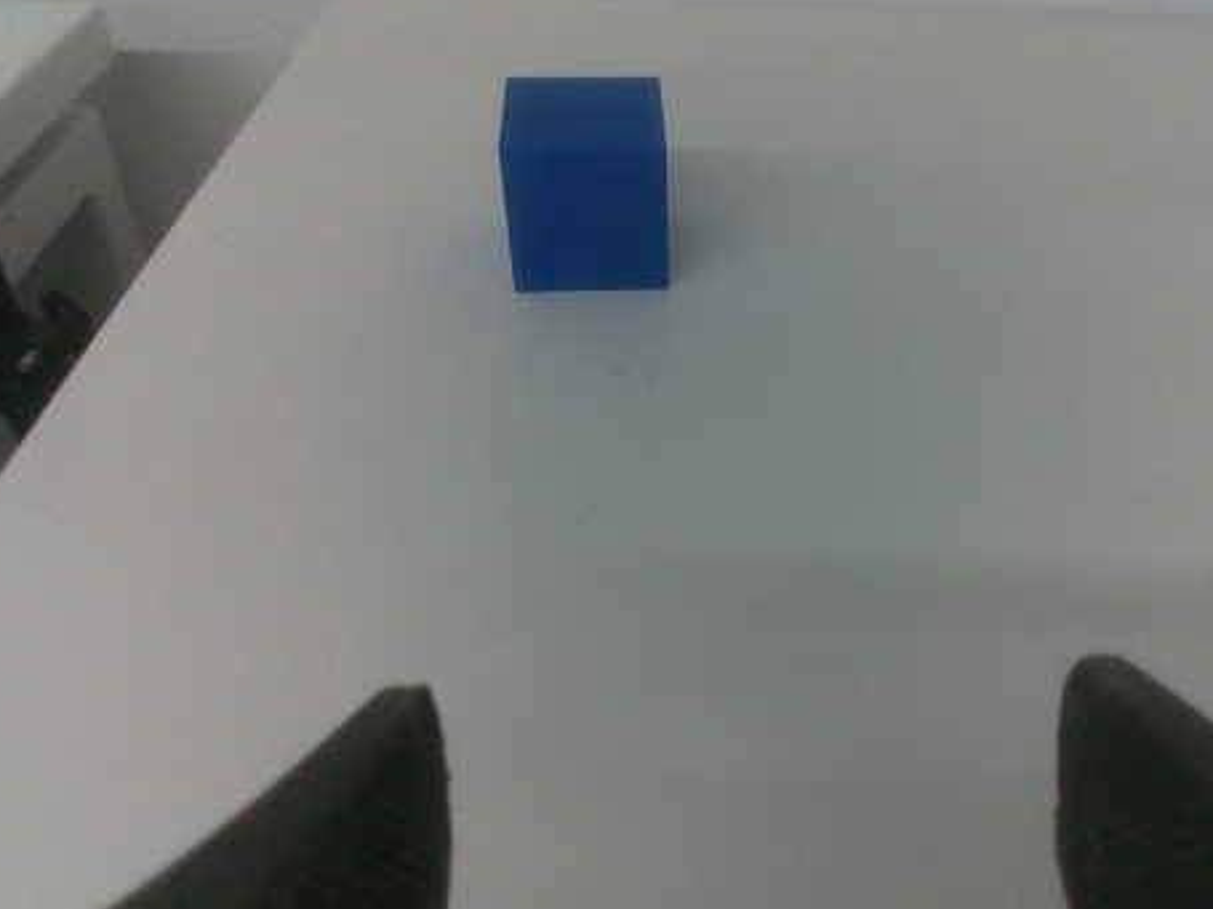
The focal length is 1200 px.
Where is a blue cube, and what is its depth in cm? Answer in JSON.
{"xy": [579, 121], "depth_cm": 37.5}
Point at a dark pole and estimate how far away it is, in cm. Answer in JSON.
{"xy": [22, 353], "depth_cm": 45.7}
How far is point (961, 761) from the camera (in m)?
0.256
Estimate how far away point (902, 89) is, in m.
0.519
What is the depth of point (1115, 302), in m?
0.392
